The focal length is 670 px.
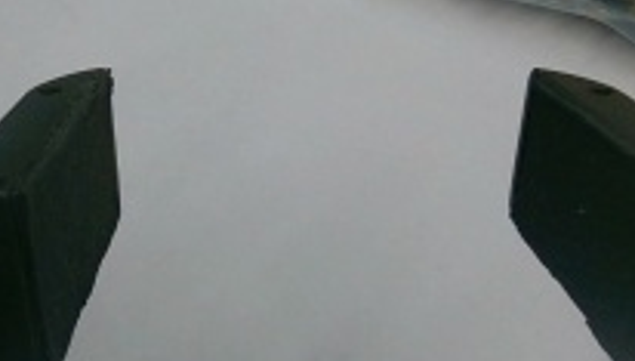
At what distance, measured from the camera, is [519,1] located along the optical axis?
0.27 m

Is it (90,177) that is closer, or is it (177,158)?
(90,177)

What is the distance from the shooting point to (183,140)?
19.7 centimetres

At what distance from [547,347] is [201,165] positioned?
105 mm

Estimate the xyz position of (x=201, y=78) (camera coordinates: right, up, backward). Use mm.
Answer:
(-38, 33, -213)

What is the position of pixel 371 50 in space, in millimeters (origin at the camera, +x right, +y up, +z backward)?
(18, 46, -234)

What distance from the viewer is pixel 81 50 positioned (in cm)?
21.2

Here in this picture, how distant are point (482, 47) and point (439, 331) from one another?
0.12 metres

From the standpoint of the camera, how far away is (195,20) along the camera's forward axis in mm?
229

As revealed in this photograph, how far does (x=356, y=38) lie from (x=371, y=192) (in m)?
0.07

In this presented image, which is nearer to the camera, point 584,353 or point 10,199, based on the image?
point 10,199

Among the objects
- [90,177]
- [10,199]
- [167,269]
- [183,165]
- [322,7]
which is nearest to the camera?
[10,199]

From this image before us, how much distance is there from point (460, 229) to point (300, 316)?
0.06 m

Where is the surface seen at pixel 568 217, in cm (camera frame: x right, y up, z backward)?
(3.5, -0.5, -9.7)

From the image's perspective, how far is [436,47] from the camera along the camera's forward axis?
24.1 cm

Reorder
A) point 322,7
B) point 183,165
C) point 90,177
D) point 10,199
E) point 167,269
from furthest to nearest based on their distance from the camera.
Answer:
point 322,7 > point 183,165 > point 167,269 > point 90,177 > point 10,199

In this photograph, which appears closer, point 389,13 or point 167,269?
point 167,269

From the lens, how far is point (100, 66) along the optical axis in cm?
20.9

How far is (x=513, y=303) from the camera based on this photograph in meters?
0.18

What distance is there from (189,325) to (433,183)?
0.278ft

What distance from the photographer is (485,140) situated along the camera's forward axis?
21.8 centimetres

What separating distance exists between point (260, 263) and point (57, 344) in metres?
0.10

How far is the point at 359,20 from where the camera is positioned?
0.24 meters
